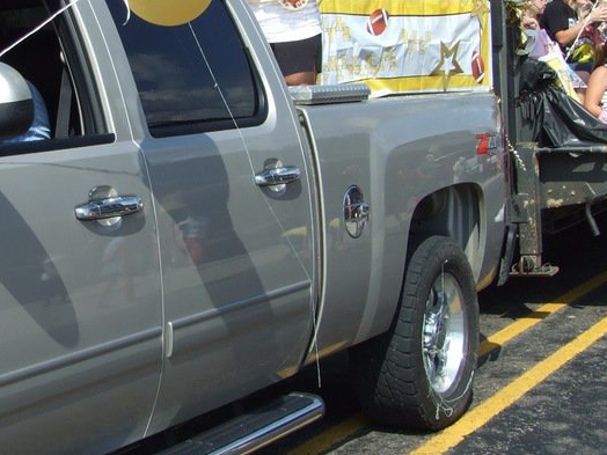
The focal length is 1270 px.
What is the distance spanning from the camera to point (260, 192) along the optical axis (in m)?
4.00

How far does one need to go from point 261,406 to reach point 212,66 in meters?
1.16

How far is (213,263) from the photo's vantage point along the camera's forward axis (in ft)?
12.2

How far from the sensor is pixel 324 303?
173 inches

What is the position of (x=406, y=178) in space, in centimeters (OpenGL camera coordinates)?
(39, 19, -495)

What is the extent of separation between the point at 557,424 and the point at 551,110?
245 cm

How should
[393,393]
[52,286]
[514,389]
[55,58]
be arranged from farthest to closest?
1. [514,389]
2. [393,393]
3. [55,58]
4. [52,286]

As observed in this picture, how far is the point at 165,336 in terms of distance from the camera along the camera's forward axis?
3.54 metres

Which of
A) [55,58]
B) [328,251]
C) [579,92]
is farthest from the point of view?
[579,92]

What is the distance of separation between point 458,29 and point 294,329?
3447 millimetres

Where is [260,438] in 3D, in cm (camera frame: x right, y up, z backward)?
(-14, -65, -396)

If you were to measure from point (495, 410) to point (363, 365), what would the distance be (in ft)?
3.17

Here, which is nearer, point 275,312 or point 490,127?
point 275,312

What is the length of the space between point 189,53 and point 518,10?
3883 millimetres

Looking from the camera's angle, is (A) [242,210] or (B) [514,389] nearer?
(A) [242,210]

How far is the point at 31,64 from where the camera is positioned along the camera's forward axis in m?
3.75

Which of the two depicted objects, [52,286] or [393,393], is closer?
[52,286]

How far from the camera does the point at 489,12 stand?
7.28 meters

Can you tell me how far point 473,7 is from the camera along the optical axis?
286 inches

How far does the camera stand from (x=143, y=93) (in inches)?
144

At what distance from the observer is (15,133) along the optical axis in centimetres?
265

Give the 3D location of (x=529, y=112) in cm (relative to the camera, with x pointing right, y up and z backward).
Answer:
(132, 68, -756)

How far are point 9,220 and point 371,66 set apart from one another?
157 inches
